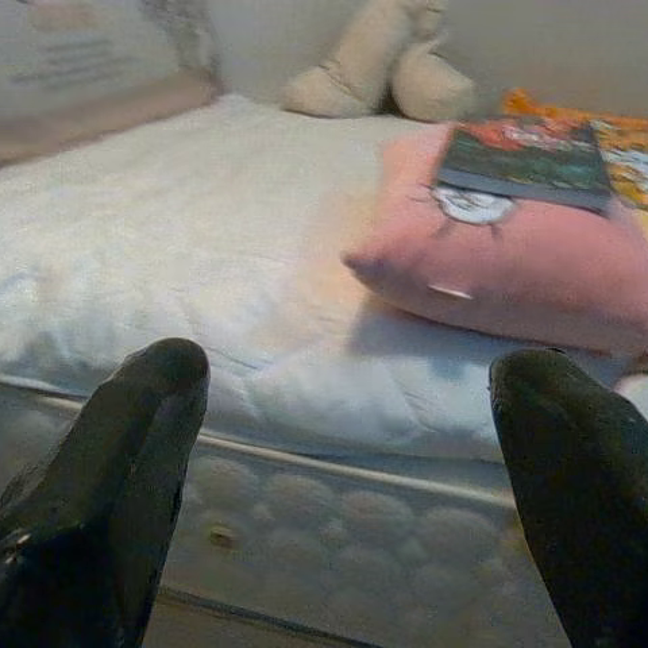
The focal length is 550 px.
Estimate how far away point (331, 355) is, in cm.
48.5
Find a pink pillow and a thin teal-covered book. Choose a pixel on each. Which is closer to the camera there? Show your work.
Pink pillow: at (554, 273), depth ≈ 41.4 cm
Thin teal-covered book: at (537, 158), depth ≈ 50.0 cm
Comparison: 41.4 < 50.0
Closer to the camera: pink pillow
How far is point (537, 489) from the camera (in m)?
0.083
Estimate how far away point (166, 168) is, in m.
0.904
